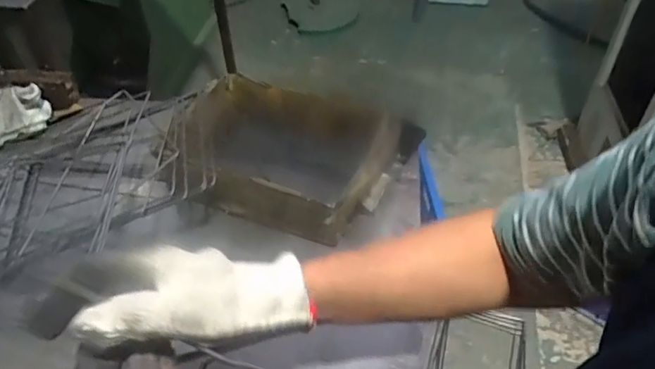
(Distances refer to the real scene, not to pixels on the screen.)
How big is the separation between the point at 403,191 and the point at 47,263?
403 millimetres

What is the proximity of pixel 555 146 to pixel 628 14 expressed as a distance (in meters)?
0.500

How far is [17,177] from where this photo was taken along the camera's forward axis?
2.179 feet

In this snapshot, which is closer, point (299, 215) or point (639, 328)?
point (639, 328)

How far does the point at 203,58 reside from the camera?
2.061 meters

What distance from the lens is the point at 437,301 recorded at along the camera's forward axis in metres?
0.385

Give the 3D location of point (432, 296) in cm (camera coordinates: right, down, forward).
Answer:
(7.8, 8.3, 38.1)

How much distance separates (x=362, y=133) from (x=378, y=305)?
0.352 meters

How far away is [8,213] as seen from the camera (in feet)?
2.020

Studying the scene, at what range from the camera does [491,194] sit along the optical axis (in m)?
1.537

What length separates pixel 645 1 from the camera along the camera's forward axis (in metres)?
1.210

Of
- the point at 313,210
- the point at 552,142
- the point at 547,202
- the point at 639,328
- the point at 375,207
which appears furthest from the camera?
the point at 552,142

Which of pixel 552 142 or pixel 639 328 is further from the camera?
pixel 552 142

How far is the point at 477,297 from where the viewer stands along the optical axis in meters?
0.388

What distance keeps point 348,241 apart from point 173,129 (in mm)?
248

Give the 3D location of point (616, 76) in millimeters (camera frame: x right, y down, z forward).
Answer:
(771, -288, 1372)

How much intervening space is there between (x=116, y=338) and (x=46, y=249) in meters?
0.323

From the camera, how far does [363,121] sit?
26.13 inches

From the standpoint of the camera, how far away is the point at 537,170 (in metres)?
1.585

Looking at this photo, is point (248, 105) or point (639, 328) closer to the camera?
point (639, 328)

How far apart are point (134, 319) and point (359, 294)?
146 mm

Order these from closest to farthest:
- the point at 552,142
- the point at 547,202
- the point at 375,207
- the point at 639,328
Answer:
the point at 639,328
the point at 547,202
the point at 375,207
the point at 552,142

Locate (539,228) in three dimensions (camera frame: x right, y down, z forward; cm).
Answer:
(14.1, 2.9, 34.2)
